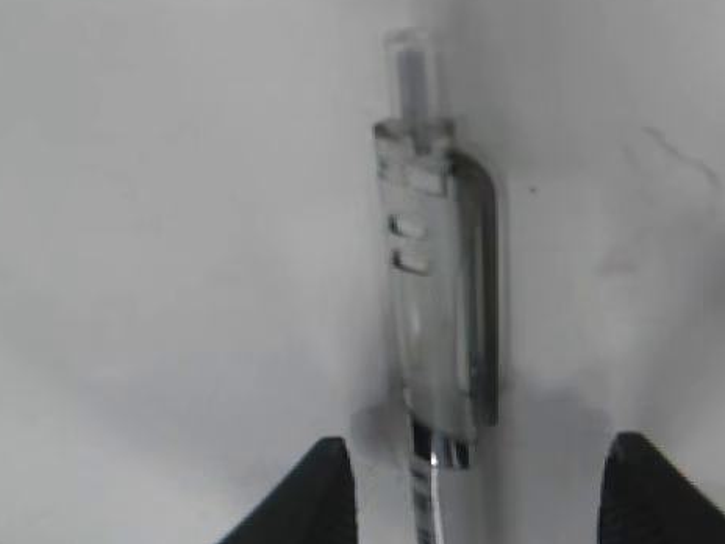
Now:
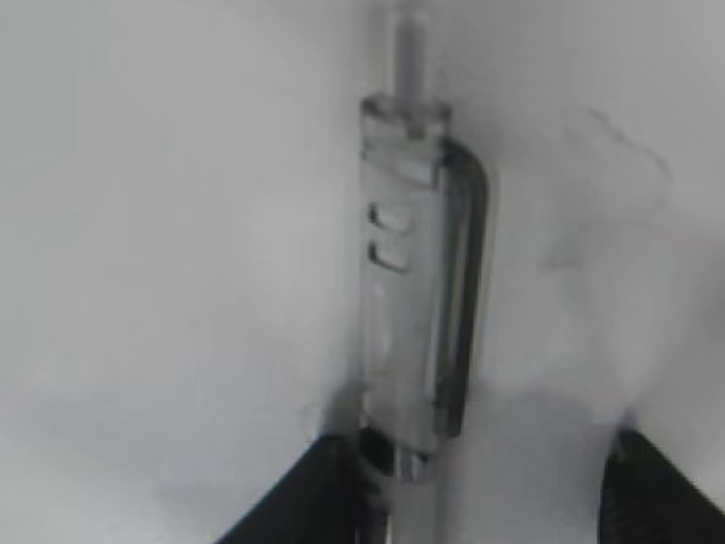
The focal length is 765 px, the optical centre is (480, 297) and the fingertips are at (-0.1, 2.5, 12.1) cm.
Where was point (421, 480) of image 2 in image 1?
[462, 467]
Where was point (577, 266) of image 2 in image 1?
[627, 269]
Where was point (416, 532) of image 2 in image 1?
[463, 517]
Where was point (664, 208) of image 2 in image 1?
[713, 216]
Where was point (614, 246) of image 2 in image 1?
[664, 250]
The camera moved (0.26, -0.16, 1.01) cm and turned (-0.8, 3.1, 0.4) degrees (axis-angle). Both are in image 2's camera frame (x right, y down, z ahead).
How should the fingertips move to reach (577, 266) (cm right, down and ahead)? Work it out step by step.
Same point in image 1: (627, 269)
Lens distortion: small
Corrected for the turn = (627, 269) rotated by (0.8, -3.1, -0.4) degrees = (584, 258)
Parallax in y = 258 − 266 = -8 px, too small to triangulate
Estimated depth ≈ 10.5 cm
Right of the camera = (x − centre x) × depth ÷ focal length = (577 − 480) × 10.5 ÷ 765 = 1.3 cm
Down from the camera = (y − centre y) × depth ÷ focal length = (266 − 297) × 10.5 ÷ 765 = -0.4 cm
From the fingertips = (right, down, depth) − fingertips = (1.3, -0.4, 10.5) − (-0.1, 2.5, 12.1) = (1.4, -2.9, -1.6) cm
Between the fingers? no
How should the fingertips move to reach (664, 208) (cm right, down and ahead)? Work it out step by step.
Same point in image 1: (713, 216)
Lens distortion: small
Corrected for the turn = (713, 216) rotated by (0.8, -3.1, -0.4) degrees = (668, 205)
Parallax in x = 668 − 664 = 4 px, too small to triangulate
Estimated depth ≈ 10.2 cm
Right of the camera = (x − centre x) × depth ÷ focal length = (664 − 480) × 10.2 ÷ 765 = 2.5 cm
Down from the camera = (y − centre y) × depth ÷ focal length = (208 − 297) × 10.2 ÷ 765 = -1.2 cm
From the fingertips = (right, down, depth) − fingertips = (2.5, -1.2, 10.2) − (-0.1, 2.5, 12.1) = (2.6, -3.7, -1.9) cm
Between the fingers? no
